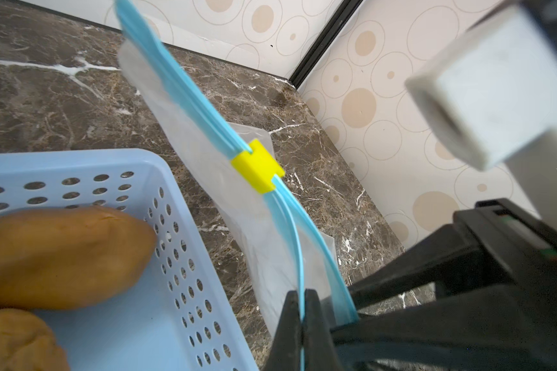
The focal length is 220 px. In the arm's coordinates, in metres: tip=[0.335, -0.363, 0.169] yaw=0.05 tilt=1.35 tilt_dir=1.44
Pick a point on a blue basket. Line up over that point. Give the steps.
Blue basket: pixel (166, 327)
Going straight down, the gripper lands at: (218, 342)
Offset right in the picture: about -0.022 m
Offset up in the picture: about 0.017 m
Picture right, in the arm's axes = (cos(yaw), sin(yaw)) = (cos(0.05), sin(0.05)) = (0.999, 0.050)
Picture up, in the arm's axes = (-sin(yaw), cos(yaw)) = (-0.050, 0.999)
Move = offset right * picture right + offset up * picture up = -0.022 * (0.999, 0.050) + 0.017 * (-0.050, 0.999) = (-0.023, 0.016) m
Goal = tip + move = (0.335, -0.363) + (-0.023, 0.016) = (0.312, -0.347) m
Length of the move = sqrt((-0.023)^2 + 0.016^2) = 0.028 m
Lined up before the move (within 0.02 m)? 0.028 >= 0.02, so no
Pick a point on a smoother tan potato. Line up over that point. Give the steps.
Smoother tan potato: pixel (72, 256)
Going straight down, the gripper lands at: (218, 342)
Offset right in the picture: about -0.096 m
Offset up in the picture: about 0.030 m
Picture right, in the arm's axes = (cos(yaw), sin(yaw)) = (cos(0.05), sin(0.05)) = (0.999, 0.050)
Picture up, in the arm's axes = (-sin(yaw), cos(yaw)) = (-0.050, 0.999)
Move = offset right * picture right + offset up * picture up = -0.096 * (0.999, 0.050) + 0.030 * (-0.050, 0.999) = (-0.097, 0.025) m
Goal = tip + move = (0.335, -0.363) + (-0.097, 0.025) = (0.238, -0.338) m
Length of the move = sqrt((-0.097)^2 + 0.025^2) = 0.100 m
Lined up before the move (within 0.02 m)? 0.100 >= 0.02, so no
